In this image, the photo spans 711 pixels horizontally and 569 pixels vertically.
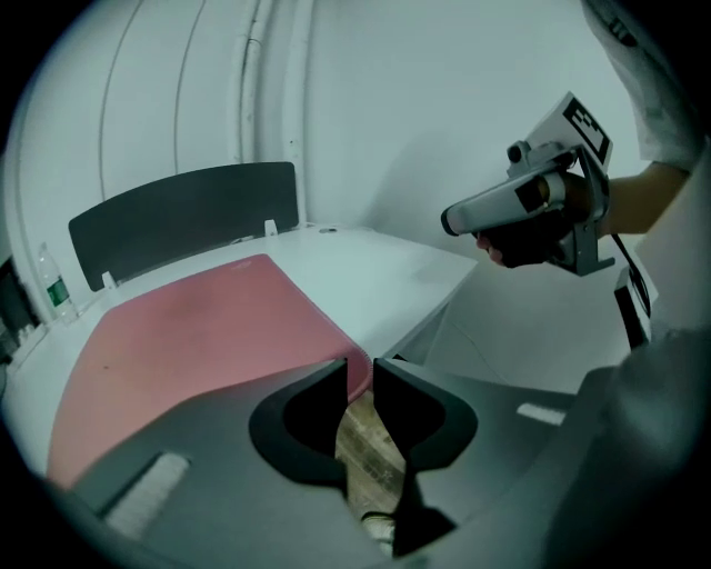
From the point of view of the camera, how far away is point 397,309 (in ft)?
0.709

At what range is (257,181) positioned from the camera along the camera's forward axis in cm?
44.8

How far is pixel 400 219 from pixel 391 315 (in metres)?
0.482

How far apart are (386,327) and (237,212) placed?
1.867 ft

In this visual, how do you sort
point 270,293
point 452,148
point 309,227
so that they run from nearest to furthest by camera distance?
point 270,293, point 452,148, point 309,227

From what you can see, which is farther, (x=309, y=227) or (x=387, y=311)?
(x=309, y=227)

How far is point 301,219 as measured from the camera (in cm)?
62.8

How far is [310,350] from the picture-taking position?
0.513 ft

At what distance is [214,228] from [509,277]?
0.882 m

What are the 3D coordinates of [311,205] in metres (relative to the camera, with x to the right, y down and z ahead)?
(-0.217, -0.361, 0.731)

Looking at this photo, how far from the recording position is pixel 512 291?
364 mm

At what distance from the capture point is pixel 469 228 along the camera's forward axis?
11.5 centimetres

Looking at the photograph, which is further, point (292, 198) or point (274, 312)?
point (292, 198)

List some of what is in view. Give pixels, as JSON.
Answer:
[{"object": "dark partition panel", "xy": [182, 218]}, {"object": "mat", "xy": [189, 335]}]

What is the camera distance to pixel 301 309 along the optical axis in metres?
0.212

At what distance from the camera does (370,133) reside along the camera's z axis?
0.536 metres

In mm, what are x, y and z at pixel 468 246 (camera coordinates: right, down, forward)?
(333, -108, 446)

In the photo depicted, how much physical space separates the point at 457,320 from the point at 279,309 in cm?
53.7
